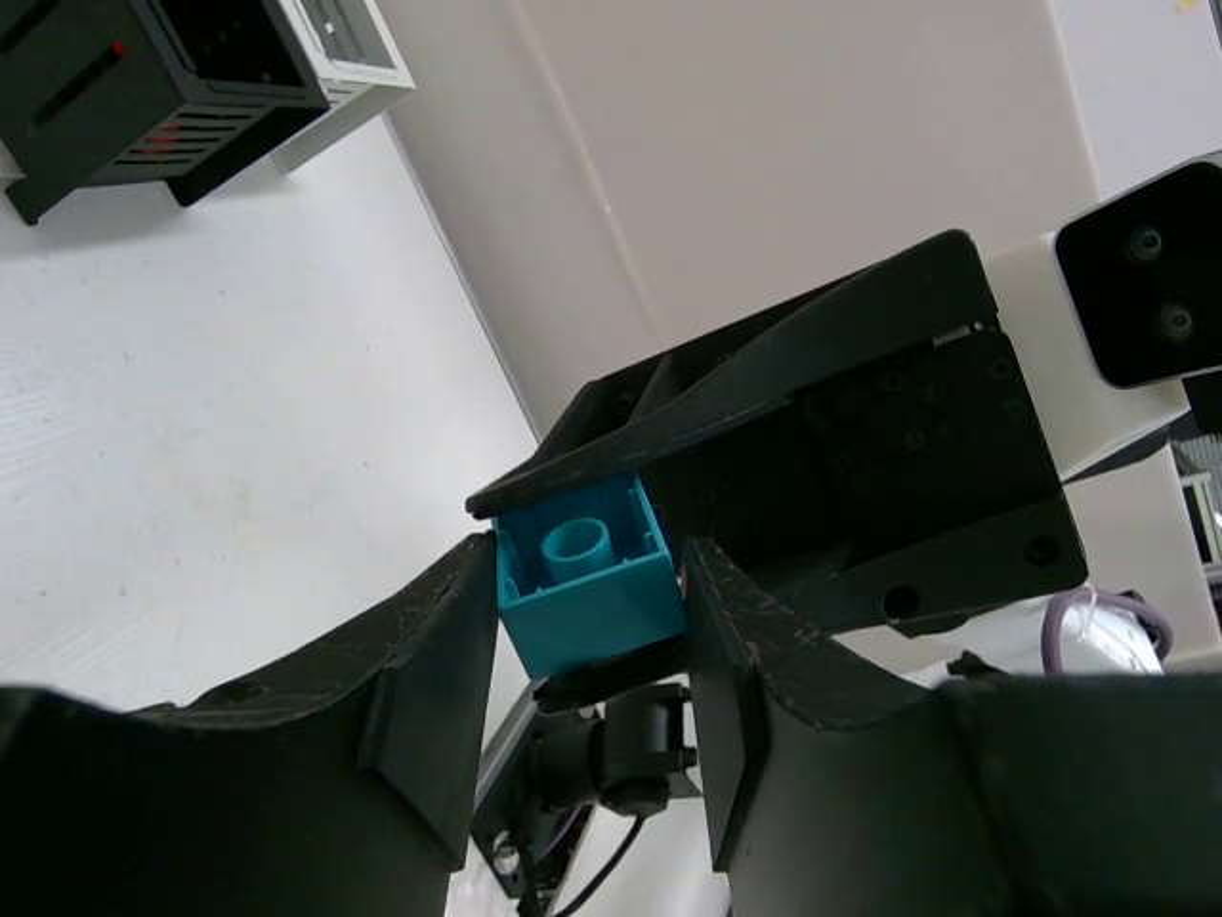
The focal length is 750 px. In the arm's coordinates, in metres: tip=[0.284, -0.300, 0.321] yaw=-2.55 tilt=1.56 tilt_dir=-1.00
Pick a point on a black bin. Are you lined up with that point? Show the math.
Black bin: at (121, 90)
Spot straight below the gripper: (587, 550)
Error right in the image: about -0.086 m
Error up in the image: about 0.263 m
Image right, in the arm's axes = (cos(yaw), sin(yaw)) = (cos(-2.55), sin(-2.55)) = (-0.830, -0.558)
Image up, in the arm's axes = (-sin(yaw), cos(yaw)) = (0.558, -0.830)
Move = error right * image right + error up * image up = -0.086 * (-0.830, -0.558) + 0.263 * (0.558, -0.830) = (0.218, -0.170) m
New position = tip + move = (0.284, -0.300) + (0.218, -0.170) = (0.502, -0.470) m
Length of the move = sqrt(0.218^2 + (-0.170)^2) = 0.276 m
Lined up (within 0.02 m)? 0.276 >= 0.02, so no
